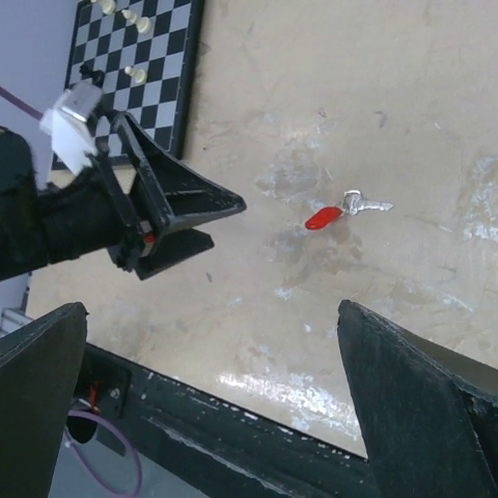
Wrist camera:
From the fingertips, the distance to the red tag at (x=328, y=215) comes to 35.1 centimeters.
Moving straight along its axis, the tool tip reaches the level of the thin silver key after 27.7 centimeters.
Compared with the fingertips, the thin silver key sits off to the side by 15.1 centimeters right.
